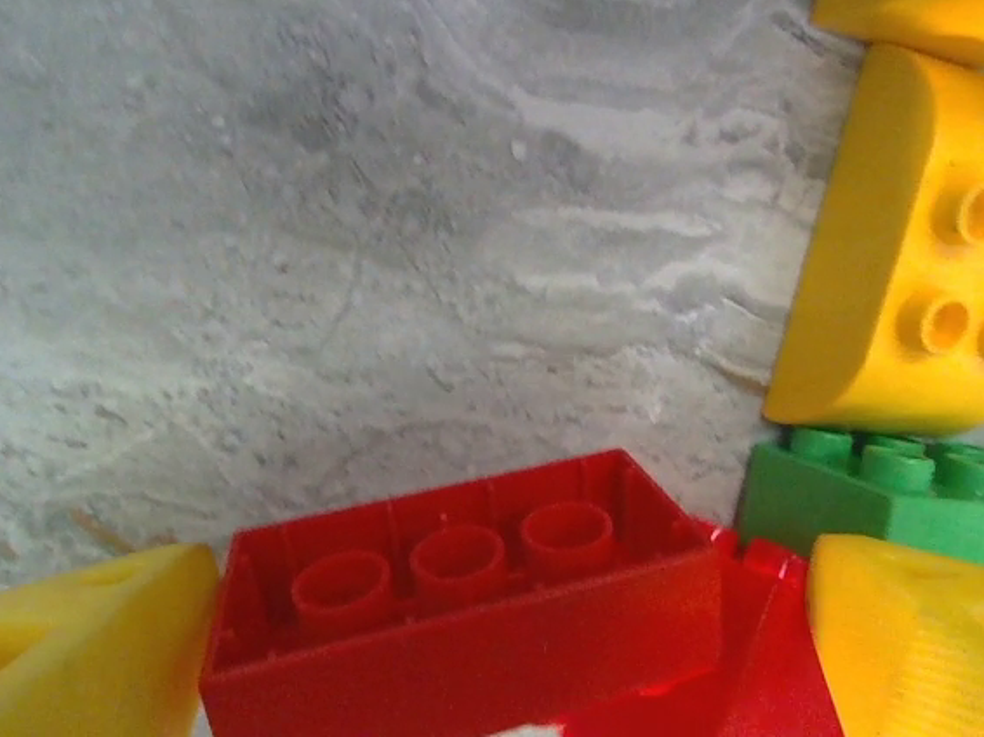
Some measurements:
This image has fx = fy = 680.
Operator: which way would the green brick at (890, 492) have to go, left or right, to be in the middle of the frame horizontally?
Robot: left
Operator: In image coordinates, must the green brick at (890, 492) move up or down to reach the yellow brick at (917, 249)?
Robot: up
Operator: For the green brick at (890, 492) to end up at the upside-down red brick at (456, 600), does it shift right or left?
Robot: left
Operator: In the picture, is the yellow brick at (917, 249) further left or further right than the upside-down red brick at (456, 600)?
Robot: right
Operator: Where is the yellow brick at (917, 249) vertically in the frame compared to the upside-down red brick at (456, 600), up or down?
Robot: up
